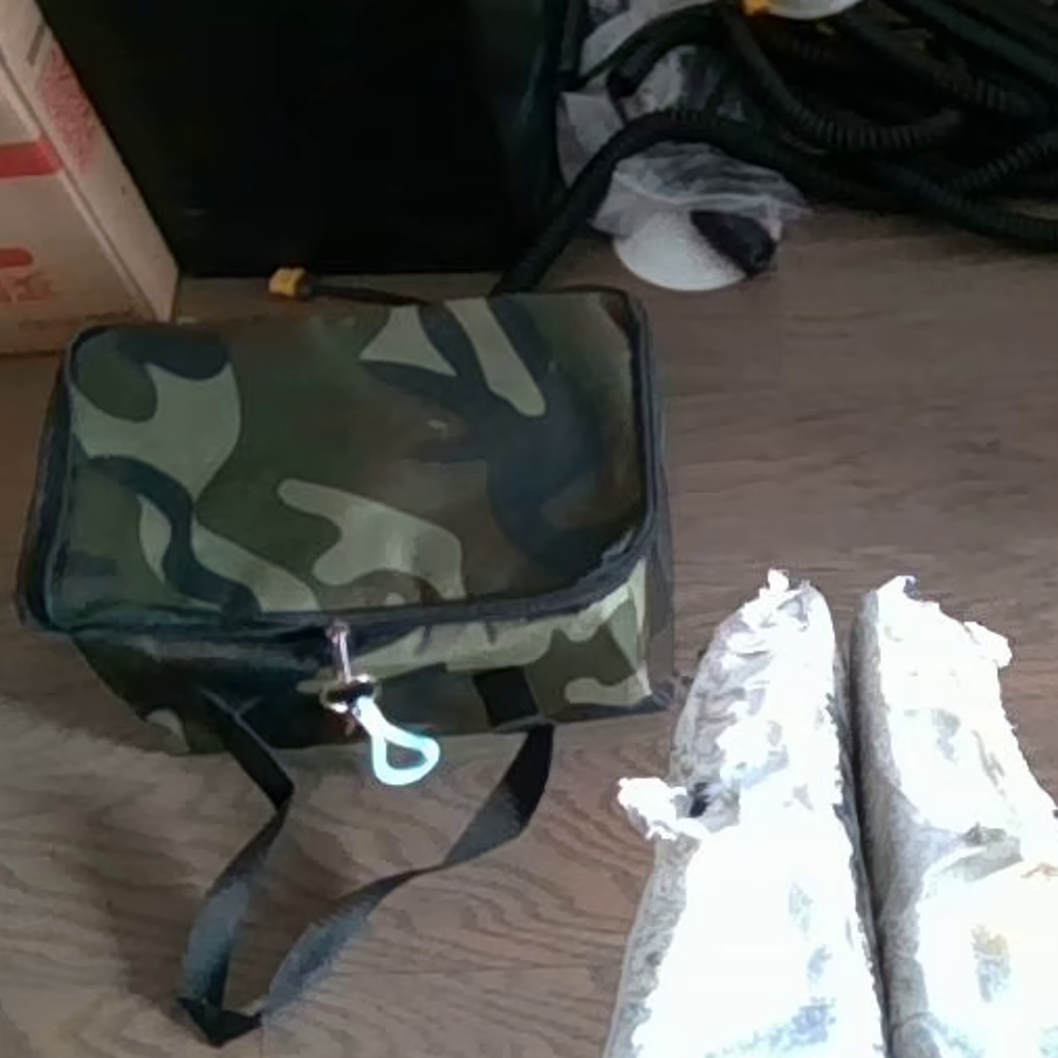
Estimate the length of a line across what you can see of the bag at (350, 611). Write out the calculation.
True size ≈ 32.0 cm
Edges: (313, 304), (385, 896)
Size in pixels = √((385 - 313)² + (896 - 304)²) = 596 px
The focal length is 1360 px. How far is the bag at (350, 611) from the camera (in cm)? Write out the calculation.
Distance = focal length × true size / size in pixels = 1360 × 32.0 / 596 = 73.0 cm
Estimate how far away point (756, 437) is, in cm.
88.0
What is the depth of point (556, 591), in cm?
64.8
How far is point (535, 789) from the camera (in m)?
0.701
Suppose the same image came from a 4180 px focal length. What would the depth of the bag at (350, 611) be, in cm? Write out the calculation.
Distance = focal length × true size / size in pixels = 4180 × 32.0 / 596 = 224.4 cm
